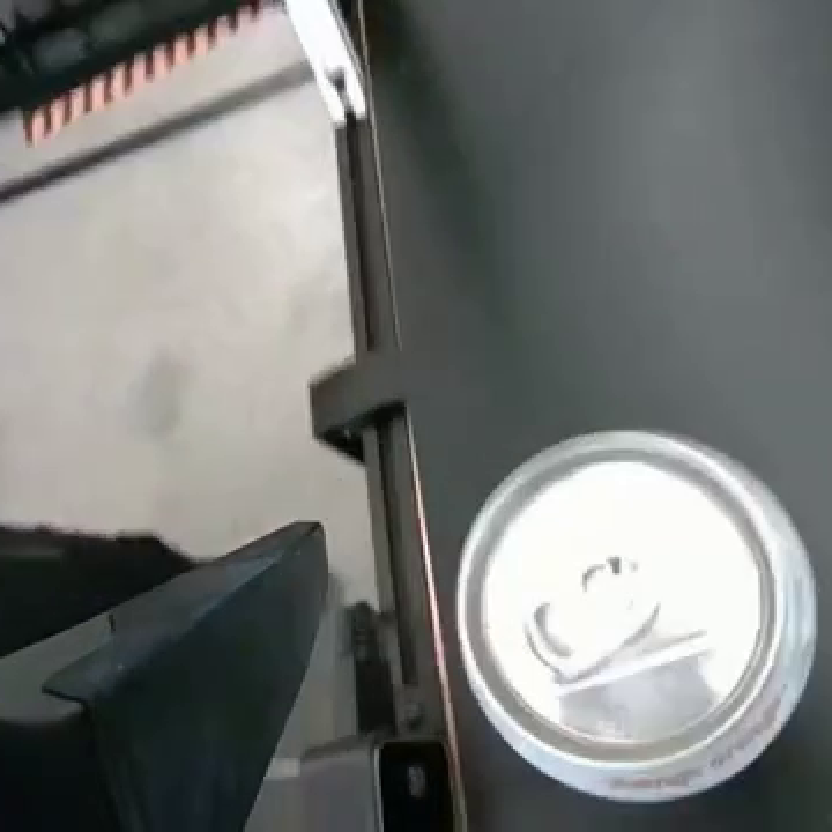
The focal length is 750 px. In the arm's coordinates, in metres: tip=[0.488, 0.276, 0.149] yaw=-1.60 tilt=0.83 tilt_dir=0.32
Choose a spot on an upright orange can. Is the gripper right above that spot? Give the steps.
Upright orange can: at (636, 606)
Going straight down, the gripper lands at: (632, 575)
Error right in the image: about 0.000 m
Error up in the image: about -0.005 m
Image right, in the arm's axes = (cos(yaw), sin(yaw)) = (cos(-1.60), sin(-1.60)) = (-0.029, -1.000)
Image up, in the arm's axes = (-sin(yaw), cos(yaw)) = (1.000, -0.029)
Move = error right * image right + error up * image up = 0.000 * (-0.029, -1.000) + (-0.005) * (1.000, -0.029) = (-0.005, 0.000) m
New position = tip + move = (0.488, 0.276) + (-0.005, 0.000) = (0.483, 0.276) m
Length of the move = sqrt((-0.005)^2 + 0.000^2) = 0.005 m
Lined up (within 0.02 m)? 0.005 < 0.02, so yes
